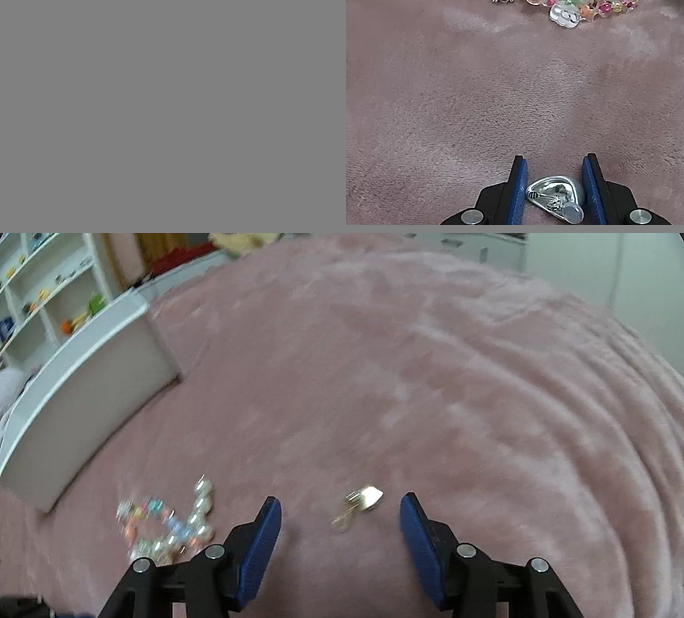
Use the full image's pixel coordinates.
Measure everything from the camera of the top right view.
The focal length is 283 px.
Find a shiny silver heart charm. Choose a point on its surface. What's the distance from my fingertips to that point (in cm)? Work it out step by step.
Where the fingertips would meet: pixel (550, 167), depth: about 13.1 cm
Shiny silver heart charm: pixel (556, 198), depth: about 10.5 cm
Ahead = object depth - fingertip depth = 10.5 - 13.1 = -2.6 cm
Right of the fingertips: about 0.2 cm
Down from the fingertips: about 0.6 cm
Distance = sqrt(ahead^2 + right^2 + down^2) = sqrt((-2.6)^2 + 0.2^2 + 0.6^2) = 2.7 cm
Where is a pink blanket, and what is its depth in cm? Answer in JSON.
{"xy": [410, 75], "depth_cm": 12.7}
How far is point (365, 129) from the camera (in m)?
0.107
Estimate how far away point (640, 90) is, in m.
0.143
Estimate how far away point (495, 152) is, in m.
0.115
